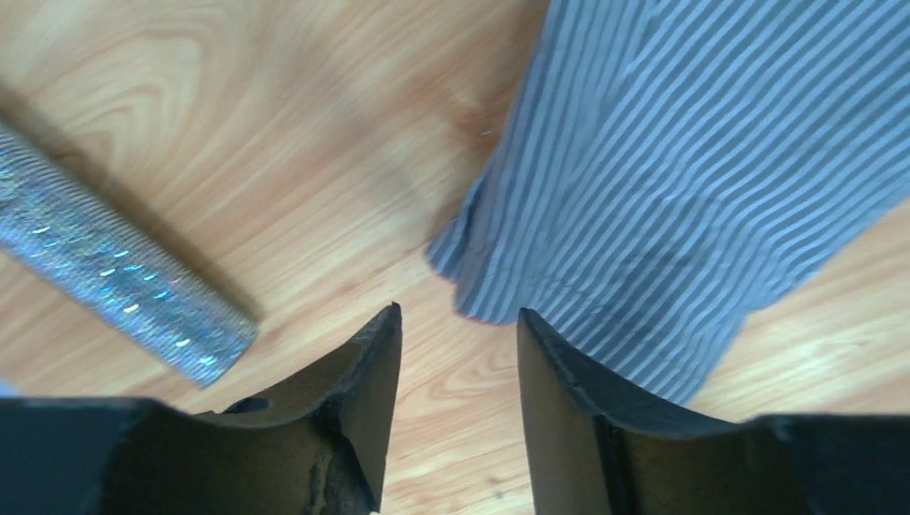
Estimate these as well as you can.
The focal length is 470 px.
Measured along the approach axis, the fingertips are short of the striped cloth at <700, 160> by 80 millimeters.
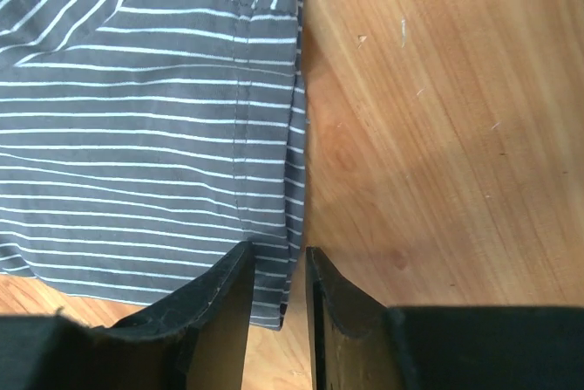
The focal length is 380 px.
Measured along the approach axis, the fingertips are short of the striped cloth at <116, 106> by 30 millimeters.
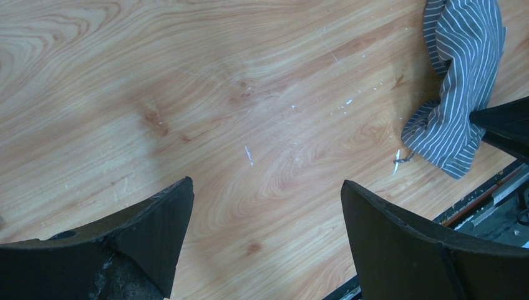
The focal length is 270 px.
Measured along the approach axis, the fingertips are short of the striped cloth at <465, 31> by 199 millimeters.
